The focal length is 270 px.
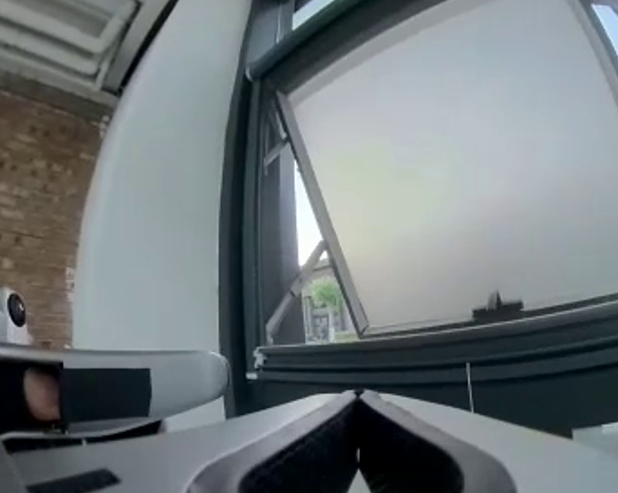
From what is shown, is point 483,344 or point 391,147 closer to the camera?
point 483,344

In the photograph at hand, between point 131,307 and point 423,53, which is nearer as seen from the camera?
point 131,307

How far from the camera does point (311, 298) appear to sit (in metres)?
0.719

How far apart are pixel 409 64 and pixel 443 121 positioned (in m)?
0.176

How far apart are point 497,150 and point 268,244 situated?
554mm

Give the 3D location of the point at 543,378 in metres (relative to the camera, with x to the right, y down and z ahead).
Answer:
(0.239, 0.139, 0.202)

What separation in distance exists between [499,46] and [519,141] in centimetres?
22.8

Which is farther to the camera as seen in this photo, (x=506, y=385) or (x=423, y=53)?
(x=423, y=53)

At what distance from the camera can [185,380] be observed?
0.111 meters

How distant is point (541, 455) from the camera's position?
0.141 ft

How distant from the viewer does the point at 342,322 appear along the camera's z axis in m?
0.767

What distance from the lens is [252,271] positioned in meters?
0.566

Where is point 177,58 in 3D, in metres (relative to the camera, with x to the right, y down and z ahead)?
(-0.373, -0.507, 0.654)

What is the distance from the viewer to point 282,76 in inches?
27.93

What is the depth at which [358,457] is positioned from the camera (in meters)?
0.096

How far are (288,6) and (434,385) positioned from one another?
128.0 centimetres

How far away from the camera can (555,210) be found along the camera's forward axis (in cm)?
43.0

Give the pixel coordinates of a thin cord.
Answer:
[468, 383]
